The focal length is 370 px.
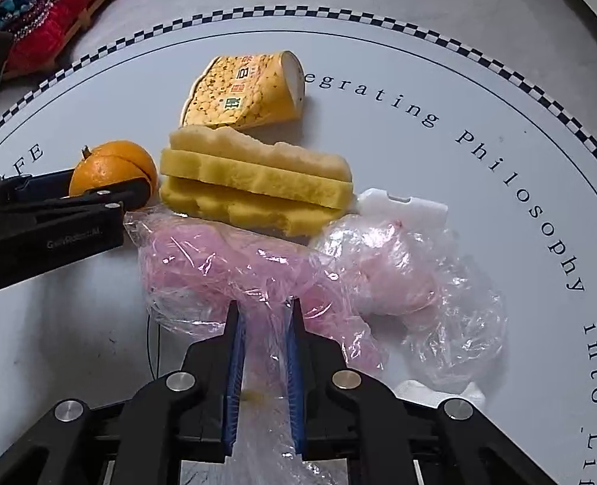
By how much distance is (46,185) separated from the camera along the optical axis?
0.20 meters

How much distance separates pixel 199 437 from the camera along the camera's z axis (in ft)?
0.21

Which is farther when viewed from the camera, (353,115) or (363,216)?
(353,115)

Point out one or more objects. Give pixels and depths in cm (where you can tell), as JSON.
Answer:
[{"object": "peel", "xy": [110, 168], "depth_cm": 20.4}, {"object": "clear plastic bag", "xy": [206, 259]}]

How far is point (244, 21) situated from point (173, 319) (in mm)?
343

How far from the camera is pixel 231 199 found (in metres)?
0.20

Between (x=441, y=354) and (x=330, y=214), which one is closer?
(x=441, y=354)

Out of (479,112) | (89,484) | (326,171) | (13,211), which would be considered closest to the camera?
(89,484)

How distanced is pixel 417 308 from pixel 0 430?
0.29m

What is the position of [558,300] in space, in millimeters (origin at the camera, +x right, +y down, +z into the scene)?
(174, 41, 195)

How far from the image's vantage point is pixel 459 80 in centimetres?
28.6

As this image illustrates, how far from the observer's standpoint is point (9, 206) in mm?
129

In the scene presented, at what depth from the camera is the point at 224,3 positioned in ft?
3.79

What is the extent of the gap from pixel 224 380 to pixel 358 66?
11.66 inches

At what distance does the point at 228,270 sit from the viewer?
138 millimetres

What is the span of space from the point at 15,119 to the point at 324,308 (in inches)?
16.17

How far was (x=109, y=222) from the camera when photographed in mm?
145

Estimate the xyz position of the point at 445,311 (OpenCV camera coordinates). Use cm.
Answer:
(7.5, 3.5, 17.2)
